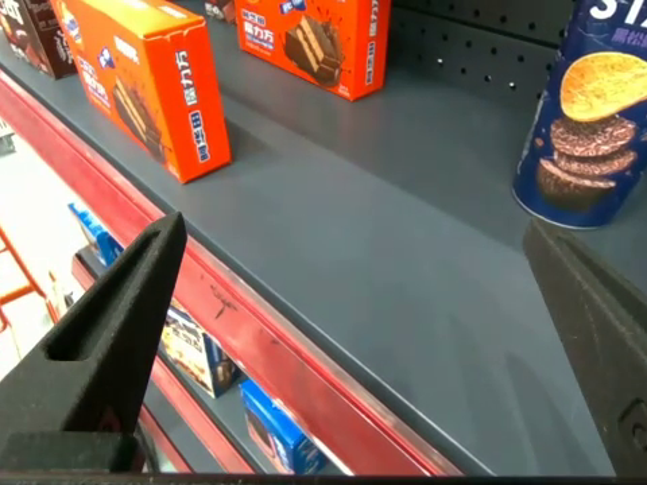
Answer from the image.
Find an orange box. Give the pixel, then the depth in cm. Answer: x=147, y=81, 28.9 cm
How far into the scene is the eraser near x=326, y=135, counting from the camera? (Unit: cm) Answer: Eraser not visible
